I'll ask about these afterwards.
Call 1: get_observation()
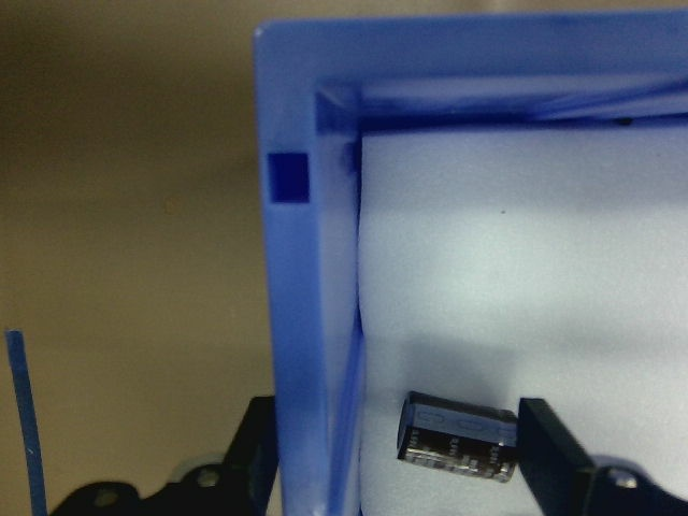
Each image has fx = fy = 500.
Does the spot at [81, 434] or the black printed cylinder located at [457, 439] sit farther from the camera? the spot at [81, 434]
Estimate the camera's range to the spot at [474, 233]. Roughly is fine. 23 centimetres
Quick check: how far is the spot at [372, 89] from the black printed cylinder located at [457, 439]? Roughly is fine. 16 centimetres
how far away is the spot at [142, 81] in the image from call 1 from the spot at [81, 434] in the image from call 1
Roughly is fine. 19 centimetres
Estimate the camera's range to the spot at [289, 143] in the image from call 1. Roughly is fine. 10 centimetres
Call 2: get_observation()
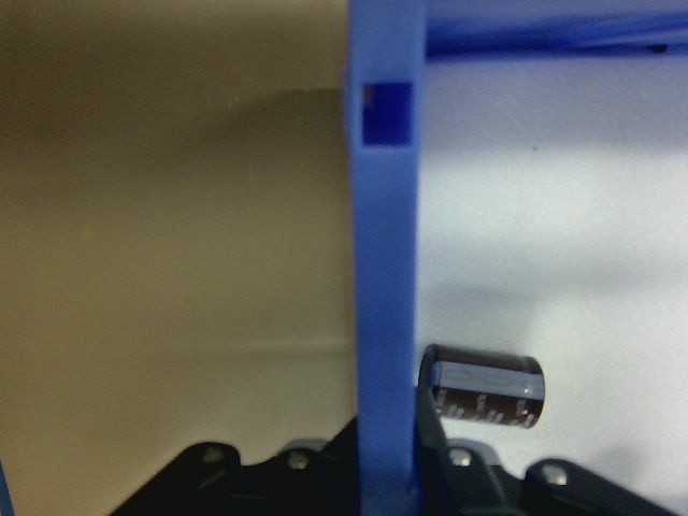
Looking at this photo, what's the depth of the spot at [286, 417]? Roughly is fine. 31 centimetres
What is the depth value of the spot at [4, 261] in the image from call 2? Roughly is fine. 28 centimetres
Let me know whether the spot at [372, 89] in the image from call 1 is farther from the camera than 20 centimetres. no
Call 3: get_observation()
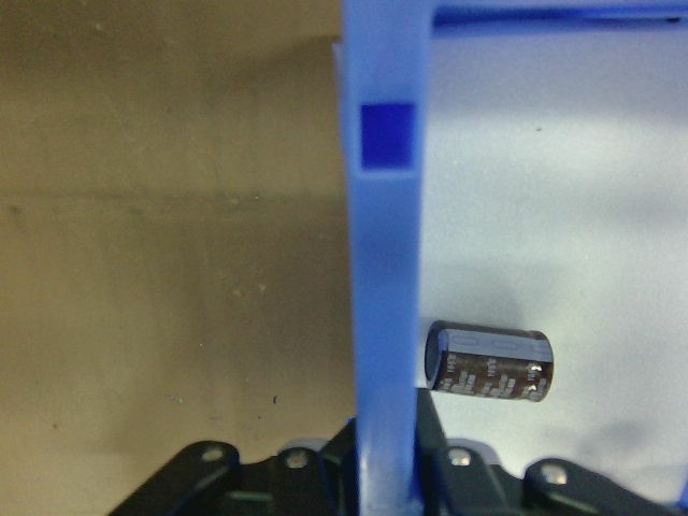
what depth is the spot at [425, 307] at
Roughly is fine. 27 centimetres
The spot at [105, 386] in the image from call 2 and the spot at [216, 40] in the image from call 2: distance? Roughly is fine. 21 centimetres
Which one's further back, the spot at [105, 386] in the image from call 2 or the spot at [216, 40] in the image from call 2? the spot at [105, 386] in the image from call 2
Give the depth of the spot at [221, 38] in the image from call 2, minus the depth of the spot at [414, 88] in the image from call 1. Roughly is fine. 13 centimetres
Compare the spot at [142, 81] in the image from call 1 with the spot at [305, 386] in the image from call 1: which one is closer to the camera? the spot at [305, 386] in the image from call 1
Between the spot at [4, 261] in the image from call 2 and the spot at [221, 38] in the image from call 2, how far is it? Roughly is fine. 17 centimetres
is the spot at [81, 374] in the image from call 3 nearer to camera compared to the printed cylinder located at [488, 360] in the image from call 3 no
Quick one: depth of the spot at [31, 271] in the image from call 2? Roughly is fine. 28 centimetres
